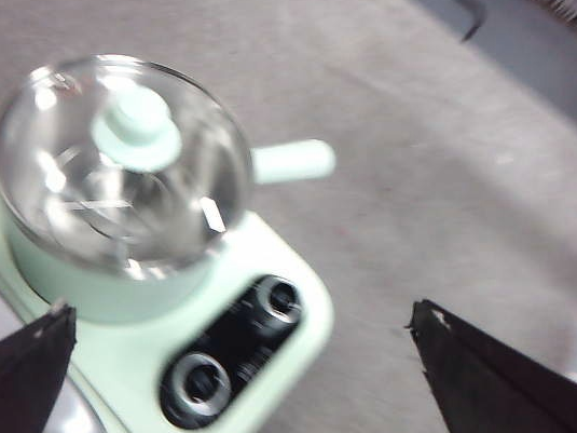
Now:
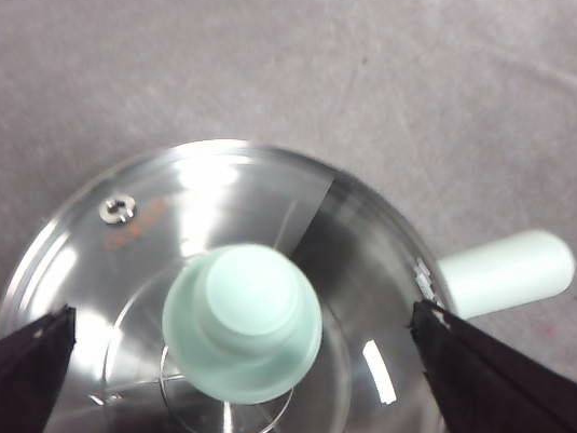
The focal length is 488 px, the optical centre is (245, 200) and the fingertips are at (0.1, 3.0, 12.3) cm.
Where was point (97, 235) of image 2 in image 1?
[51, 92]
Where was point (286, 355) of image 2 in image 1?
[158, 143]
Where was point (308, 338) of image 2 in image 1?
[171, 140]
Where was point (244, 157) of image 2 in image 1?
[140, 68]
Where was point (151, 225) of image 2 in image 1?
[83, 93]
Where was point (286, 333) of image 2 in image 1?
[159, 128]
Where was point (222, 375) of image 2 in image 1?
[123, 151]
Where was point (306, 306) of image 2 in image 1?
[170, 122]
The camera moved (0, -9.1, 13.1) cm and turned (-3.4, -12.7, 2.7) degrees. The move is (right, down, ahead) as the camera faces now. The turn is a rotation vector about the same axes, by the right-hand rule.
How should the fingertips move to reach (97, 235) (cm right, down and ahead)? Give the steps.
In image 1: (51, 92)
Lens distortion: small
Corrected for the turn = (51, 92) rotated by (3.4, 12.7, -2.7) degrees = (161, 75)
Shift in y = 75 - 235 = -160 px
Pixels from centre = 75 - 200 = -125 px
Depth = (focal length · move down - pixels from centre · move ahead) / shift = (488 · (-9.1) - (-125) · 13.1) / (-160) = (-4440.8 - (-1637.5)) / (-160) = -2803.3 / (-160) = 17.5 cm
Right of the camera = (x - centre x) · depth / focal length = (97 - 245) · 17.5 / 488 = -5.3 cm
Down from the camera = (y - centre y) · depth / focal length = (235 - 200) · 17.5 / 488 = 1.3 cm
Offset = (right, down, depth) - fingertips = (-5.3, 1.3, 17.5) - (0.1, 3.0, 12.3) = (-5.4, -1.7, 5.2) cm
Between the fingers? no
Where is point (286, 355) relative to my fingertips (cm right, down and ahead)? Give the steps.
In image 1: (158, 143)
Lens distortion: small
Corrected for the turn = (158, 143) rotated by (3.4, 12.7, -2.7) degrees = (264, 116)
Shift in y = 116 - 355 = -239 px
Pixels from centre = 116 - 200 = -84 px
Depth = (focal length · move down - pixels from centre · move ahead) / shift = (488 · (-9.1) - (-84) · 13.1) / (-239) = (-4440.8 - (-1100.4)) / (-239) = -3340.4 / (-239) = 14.0 cm
Right of the camera = (x - centre x) · depth / focal length = (286 - 245) · 14.0 / 488 = 1.2 cm
Down from the camera = (y - centre y) · depth / focal length = (355 - 200) · 14.0 / 488 = 4.4 cm
Offset = (right, down, depth) - fingertips = (1.2, 4.4, 14.0) - (0.1, 3.0, 12.3) = (1.1, 1.4, 1.7) cm
Between the fingers? no
